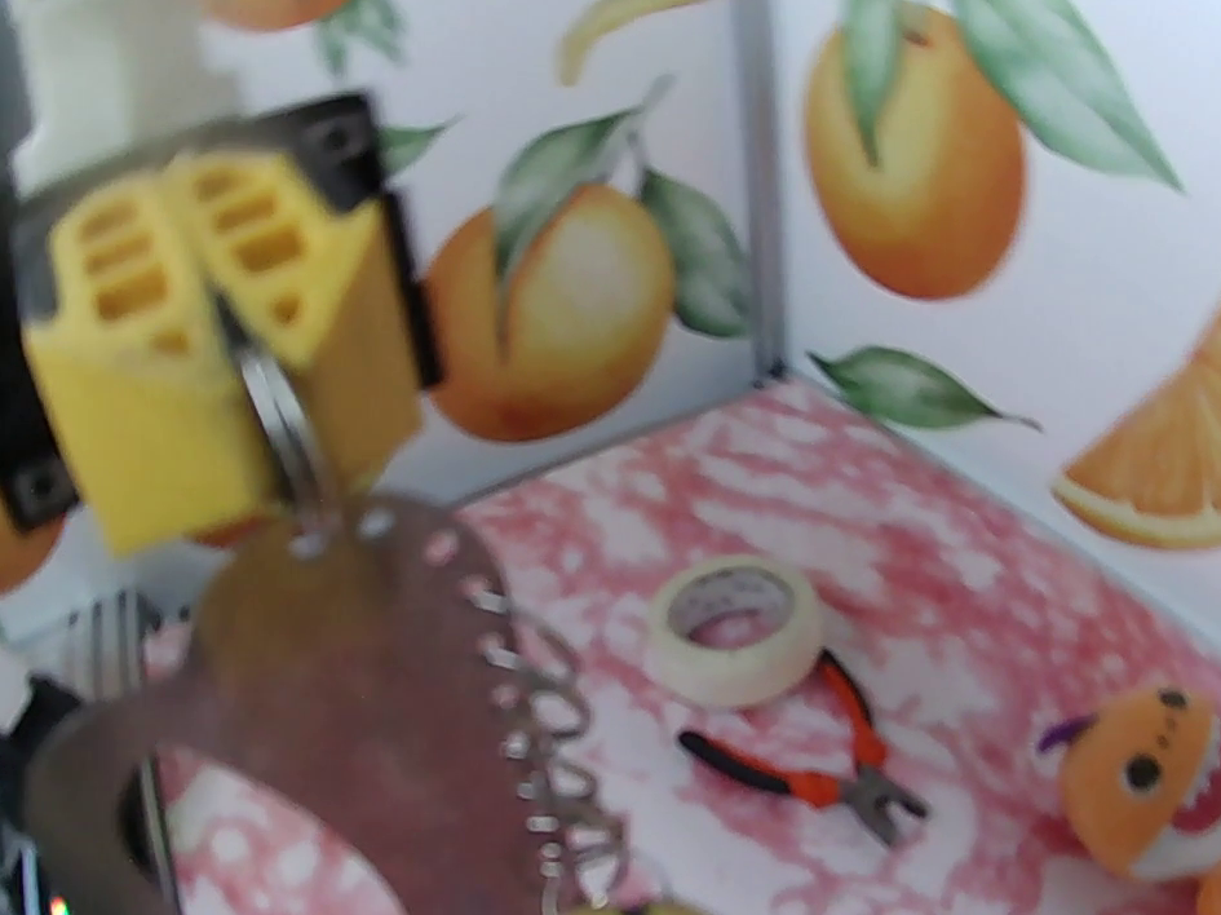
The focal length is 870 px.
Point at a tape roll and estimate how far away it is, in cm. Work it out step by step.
Pixel: (735, 584)
Endpoints: (649, 631), (823, 631)
Size in the image = 823 - 649 = 174 px
Actual size ≈ 11.4 cm
Distance from the camera = focal length * actual size / size in the image = 870 * 11.4 / 174 = 57.0 cm
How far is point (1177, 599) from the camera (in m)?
0.582
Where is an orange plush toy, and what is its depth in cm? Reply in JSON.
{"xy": [1166, 795], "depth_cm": 36.1}
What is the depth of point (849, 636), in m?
0.594
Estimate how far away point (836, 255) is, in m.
0.817
